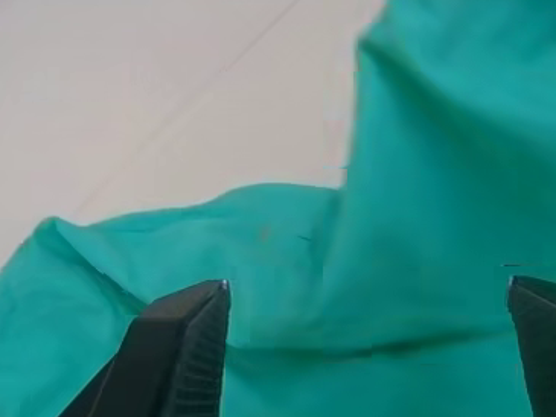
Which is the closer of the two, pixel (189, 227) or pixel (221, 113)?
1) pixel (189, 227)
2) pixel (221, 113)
1)
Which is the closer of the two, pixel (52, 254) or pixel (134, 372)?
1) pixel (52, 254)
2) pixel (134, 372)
2)
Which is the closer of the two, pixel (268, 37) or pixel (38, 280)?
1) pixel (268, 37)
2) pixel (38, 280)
2)
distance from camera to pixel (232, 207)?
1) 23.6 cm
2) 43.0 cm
1)
